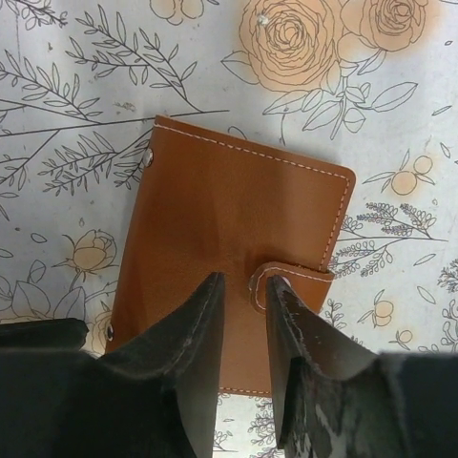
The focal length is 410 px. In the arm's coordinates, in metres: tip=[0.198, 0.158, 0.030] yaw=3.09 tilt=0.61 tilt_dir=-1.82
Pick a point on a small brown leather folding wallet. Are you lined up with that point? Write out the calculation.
Small brown leather folding wallet: pixel (241, 204)
Going straight down, the gripper lands at: (239, 267)
Gap right in the picture ≈ 0.001 m
Gap up in the picture ≈ 0.026 m
Picture right, in the arm's axes = (cos(yaw), sin(yaw)) = (cos(3.09), sin(3.09)) = (-0.999, 0.052)
Picture up, in the arm's axes = (-sin(yaw), cos(yaw)) = (-0.052, -0.999)
Move = gap right × picture right + gap up × picture up = 0.001 × (-0.999, 0.052) + 0.026 × (-0.052, -0.999) = (-0.002, -0.026) m
New position = tip + move = (0.198, 0.158) + (-0.002, -0.026) = (0.196, 0.132) m
Length of the move = √((-0.002)² + (-0.026)²) = 0.026 m
Lined up (within 0.02 m)? 0.026 ≥ 0.02, so no
